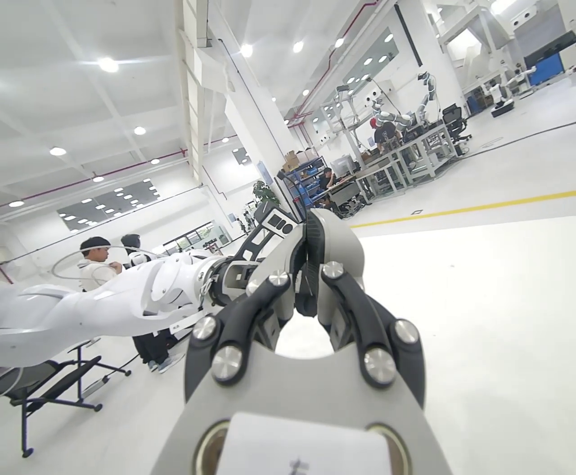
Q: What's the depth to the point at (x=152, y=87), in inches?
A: That's 195.9 in.
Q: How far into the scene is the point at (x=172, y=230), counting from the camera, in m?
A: I'd say 6.827 m.
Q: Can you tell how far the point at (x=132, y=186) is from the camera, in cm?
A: It's about 655.1 cm away.
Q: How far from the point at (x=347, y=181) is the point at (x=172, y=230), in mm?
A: They're about 6118 mm apart.
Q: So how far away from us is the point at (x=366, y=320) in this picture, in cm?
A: 6.9 cm or so.
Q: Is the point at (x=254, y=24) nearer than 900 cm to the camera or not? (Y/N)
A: Y
